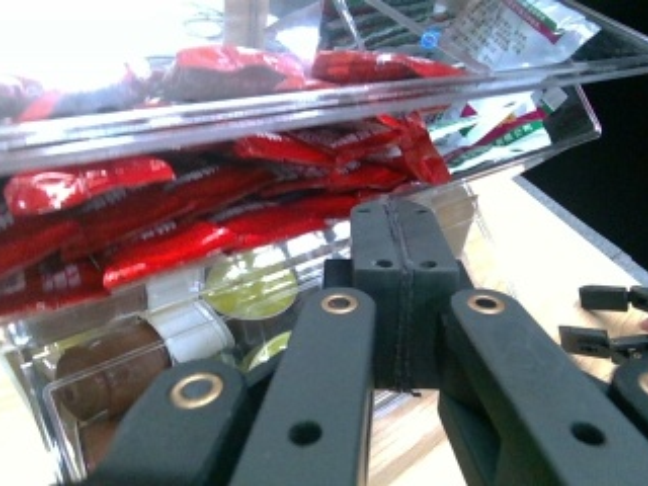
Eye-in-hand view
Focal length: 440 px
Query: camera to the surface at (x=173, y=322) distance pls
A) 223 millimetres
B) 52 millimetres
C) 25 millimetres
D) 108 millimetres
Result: A
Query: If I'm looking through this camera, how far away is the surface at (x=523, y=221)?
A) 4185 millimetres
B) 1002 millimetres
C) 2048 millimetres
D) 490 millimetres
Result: D
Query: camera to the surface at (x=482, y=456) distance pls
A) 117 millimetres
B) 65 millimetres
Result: B
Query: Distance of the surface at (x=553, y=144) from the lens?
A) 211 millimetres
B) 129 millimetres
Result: A
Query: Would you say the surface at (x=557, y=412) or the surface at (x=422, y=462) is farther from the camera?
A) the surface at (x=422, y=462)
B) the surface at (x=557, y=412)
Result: A
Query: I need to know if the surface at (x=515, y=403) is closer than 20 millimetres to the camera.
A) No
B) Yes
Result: A
